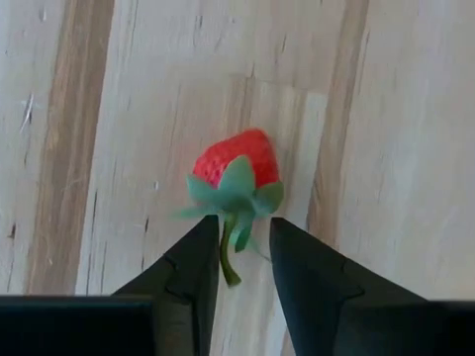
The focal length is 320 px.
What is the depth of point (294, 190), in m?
0.131
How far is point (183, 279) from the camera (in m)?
0.065
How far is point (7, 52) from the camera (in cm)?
11.2
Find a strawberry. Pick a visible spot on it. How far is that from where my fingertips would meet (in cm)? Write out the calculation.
Where the fingertips would meet: pixel (244, 237), depth: about 11.0 cm
Strawberry: pixel (237, 169), depth: about 10.2 cm
Ahead = object depth - fingertip depth = 10.2 - 11.0 = -0.8 cm
Right of the fingertips: about -0.3 cm
Down from the fingertips: about -2.3 cm
Total distance = sqrt(ahead^2 + right^2 + down^2) = sqrt((-0.8)^2 + (-0.3)^2 + (-2.3)^2) = 2.5 cm
